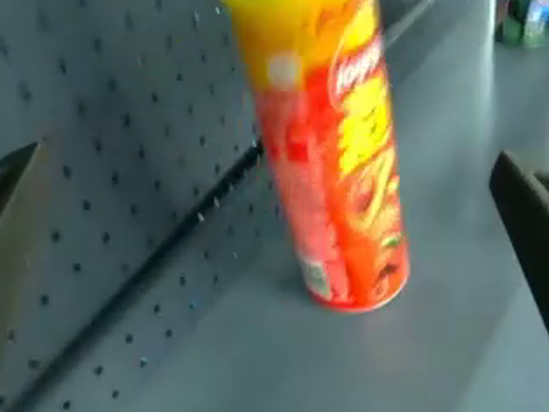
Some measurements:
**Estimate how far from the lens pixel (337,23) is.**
23.0 cm

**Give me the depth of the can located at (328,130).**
26.0 cm

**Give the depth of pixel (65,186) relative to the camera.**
24.7 cm

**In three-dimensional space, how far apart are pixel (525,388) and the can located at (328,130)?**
16.6 cm

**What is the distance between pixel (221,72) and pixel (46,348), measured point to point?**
16.7 cm

